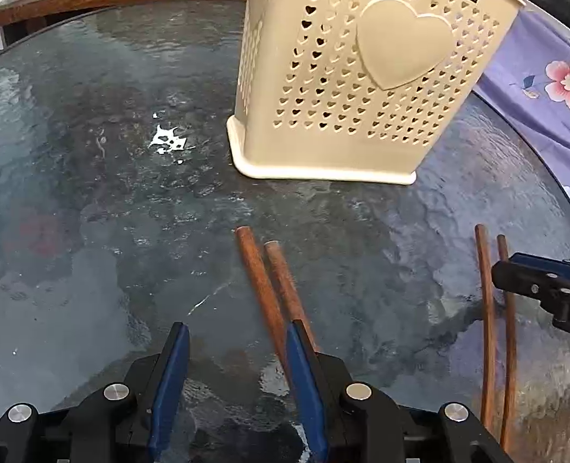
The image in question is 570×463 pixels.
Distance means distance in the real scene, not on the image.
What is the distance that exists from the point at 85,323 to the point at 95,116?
0.509ft

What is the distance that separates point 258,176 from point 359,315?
96 mm

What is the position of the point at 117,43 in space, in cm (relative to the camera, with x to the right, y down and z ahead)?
(-17.1, -20.5, 28.1)

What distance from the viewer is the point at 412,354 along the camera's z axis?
0.151 meters

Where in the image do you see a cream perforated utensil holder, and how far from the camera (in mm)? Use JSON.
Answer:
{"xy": [365, 78], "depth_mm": 151}

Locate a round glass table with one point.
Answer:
(23, 215)

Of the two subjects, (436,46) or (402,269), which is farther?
(402,269)

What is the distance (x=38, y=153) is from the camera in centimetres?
16.8

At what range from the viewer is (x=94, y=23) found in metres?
0.314

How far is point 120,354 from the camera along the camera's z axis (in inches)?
4.60

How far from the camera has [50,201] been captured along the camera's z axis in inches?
5.90

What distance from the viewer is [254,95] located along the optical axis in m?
0.154

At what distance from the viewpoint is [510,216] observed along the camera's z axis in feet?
0.845

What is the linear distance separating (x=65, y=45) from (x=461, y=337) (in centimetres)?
44.2

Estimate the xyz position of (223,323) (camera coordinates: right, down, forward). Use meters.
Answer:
(-0.026, 0.040, 0.138)

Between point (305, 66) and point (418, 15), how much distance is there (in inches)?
2.44

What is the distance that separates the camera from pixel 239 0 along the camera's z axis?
45.5 cm

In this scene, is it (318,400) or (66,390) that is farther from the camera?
(66,390)

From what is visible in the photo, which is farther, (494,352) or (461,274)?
(461,274)
